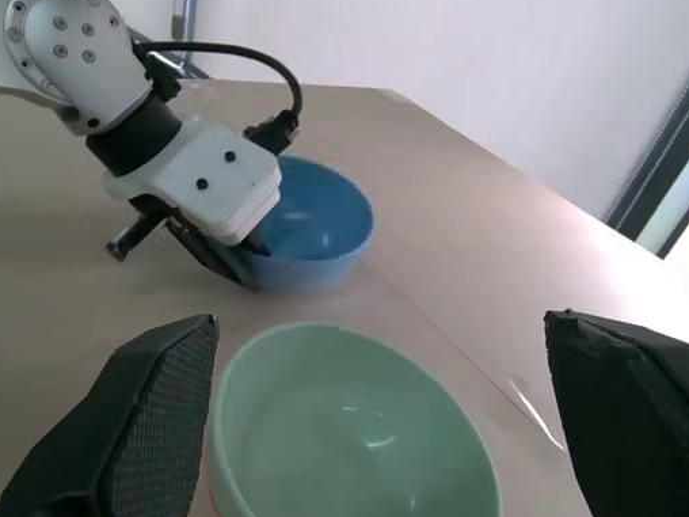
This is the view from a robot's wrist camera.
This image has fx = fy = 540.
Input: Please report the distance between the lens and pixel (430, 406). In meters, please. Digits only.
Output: 0.274
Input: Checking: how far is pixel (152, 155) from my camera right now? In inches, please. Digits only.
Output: 11.3
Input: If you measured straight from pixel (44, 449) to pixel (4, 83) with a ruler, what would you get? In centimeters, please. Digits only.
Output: 23.0
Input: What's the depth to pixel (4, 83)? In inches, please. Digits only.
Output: 9.1
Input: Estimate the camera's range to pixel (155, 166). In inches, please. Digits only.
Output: 11.4
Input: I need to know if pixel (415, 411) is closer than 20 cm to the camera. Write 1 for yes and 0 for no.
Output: 0
